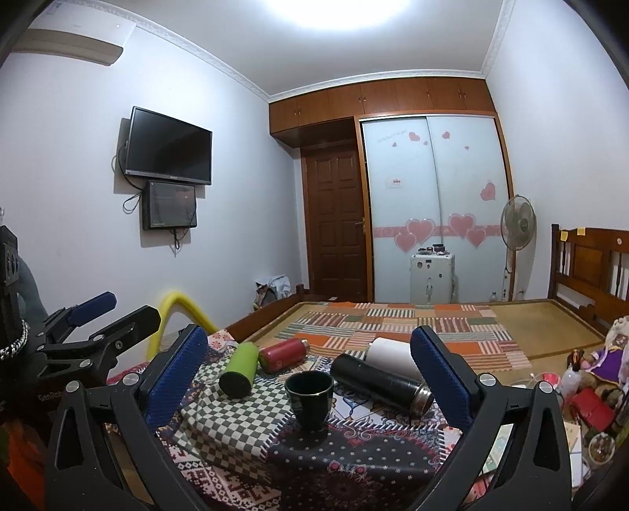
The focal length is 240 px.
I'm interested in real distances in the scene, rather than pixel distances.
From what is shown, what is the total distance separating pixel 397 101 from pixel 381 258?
1.629m

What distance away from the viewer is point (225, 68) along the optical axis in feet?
5.460

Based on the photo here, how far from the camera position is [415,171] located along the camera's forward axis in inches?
80.56

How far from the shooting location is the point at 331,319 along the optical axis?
1354 mm

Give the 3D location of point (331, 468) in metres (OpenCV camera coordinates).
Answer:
(0.032, 0.278, 0.237)

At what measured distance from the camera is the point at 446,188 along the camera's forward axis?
6.380 feet

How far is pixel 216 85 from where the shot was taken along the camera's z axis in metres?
1.634

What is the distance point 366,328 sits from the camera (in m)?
1.174

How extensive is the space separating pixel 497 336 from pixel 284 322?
113.4cm

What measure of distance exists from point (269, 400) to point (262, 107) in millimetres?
2852

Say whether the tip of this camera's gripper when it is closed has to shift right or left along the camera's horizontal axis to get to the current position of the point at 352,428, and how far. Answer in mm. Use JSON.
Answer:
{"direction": "right", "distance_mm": 71}

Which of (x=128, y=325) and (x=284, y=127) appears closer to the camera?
(x=128, y=325)

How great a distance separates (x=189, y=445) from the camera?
312 millimetres

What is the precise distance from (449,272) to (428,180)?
91.0cm

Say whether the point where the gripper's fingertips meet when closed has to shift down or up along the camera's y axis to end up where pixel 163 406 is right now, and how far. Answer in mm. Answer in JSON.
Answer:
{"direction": "down", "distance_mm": 21}

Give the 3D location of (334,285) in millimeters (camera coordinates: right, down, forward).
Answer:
(353, 315, 3135)

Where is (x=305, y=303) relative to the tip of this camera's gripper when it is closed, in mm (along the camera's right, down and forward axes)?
(-14, 265, 1570)

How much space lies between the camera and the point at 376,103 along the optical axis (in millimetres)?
2026

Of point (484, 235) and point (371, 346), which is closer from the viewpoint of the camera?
point (371, 346)

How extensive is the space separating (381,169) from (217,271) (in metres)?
1.759

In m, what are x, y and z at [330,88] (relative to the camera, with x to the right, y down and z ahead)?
(0.256, -1.886, 2.173)

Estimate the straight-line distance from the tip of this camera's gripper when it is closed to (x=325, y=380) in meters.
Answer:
0.268

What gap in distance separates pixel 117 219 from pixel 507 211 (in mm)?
2547

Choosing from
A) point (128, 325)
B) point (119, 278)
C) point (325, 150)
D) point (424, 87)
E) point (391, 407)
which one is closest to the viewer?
point (128, 325)

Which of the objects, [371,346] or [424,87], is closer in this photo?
[371,346]

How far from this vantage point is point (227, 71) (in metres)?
1.707

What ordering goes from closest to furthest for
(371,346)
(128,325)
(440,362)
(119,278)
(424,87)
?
(440,362)
(128,325)
(371,346)
(119,278)
(424,87)
